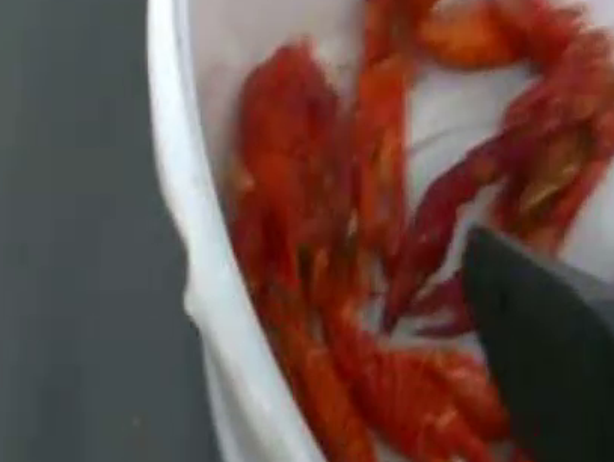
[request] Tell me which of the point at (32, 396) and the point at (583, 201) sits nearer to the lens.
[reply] point at (32, 396)
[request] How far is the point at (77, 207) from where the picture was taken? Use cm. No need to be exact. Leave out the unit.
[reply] 20
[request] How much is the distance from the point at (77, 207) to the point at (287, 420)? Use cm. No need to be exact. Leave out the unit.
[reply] 13
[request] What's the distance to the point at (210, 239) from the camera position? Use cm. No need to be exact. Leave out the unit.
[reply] 10
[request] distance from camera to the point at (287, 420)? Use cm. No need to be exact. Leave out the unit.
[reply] 10
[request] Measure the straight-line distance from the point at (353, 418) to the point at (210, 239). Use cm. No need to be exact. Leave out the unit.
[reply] 8
